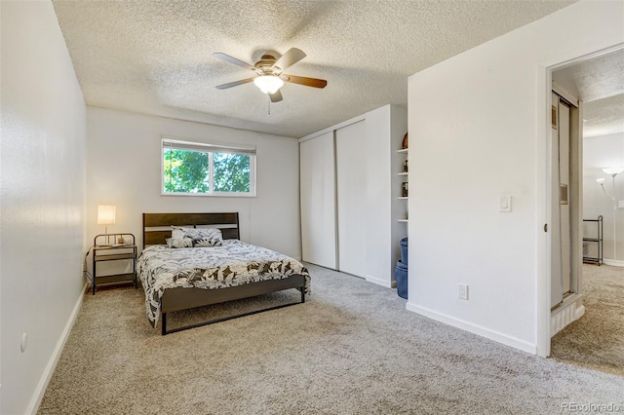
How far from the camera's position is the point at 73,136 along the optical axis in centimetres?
299

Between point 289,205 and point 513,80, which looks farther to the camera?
point 289,205

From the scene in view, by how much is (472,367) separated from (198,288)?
7.54 feet

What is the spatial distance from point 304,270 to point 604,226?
594cm

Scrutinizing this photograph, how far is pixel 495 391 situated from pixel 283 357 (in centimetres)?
137

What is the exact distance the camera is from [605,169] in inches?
215

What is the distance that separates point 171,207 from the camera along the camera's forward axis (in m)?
4.69

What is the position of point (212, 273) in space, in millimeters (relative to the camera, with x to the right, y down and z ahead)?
(-958, 631, 2846)

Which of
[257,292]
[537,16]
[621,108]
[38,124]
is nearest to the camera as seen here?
[38,124]

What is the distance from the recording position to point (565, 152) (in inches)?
116

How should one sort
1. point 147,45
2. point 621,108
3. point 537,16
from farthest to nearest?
1. point 621,108
2. point 147,45
3. point 537,16

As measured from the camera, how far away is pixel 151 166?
14.9 feet

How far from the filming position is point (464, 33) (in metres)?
2.38

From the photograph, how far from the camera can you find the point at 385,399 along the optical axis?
5.54 ft

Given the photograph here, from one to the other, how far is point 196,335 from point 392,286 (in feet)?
8.28

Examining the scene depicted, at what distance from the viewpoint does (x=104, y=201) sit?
4.22 m

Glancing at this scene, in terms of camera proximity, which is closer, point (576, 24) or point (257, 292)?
point (576, 24)

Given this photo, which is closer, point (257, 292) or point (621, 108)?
point (257, 292)

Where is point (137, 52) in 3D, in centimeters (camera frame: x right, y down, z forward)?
(-155, -139, 265)

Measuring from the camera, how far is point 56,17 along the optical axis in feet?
7.07

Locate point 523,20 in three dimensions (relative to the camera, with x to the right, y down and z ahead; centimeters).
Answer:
(157, -139, 220)

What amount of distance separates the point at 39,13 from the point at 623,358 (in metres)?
4.46

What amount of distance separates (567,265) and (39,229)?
4.34 m
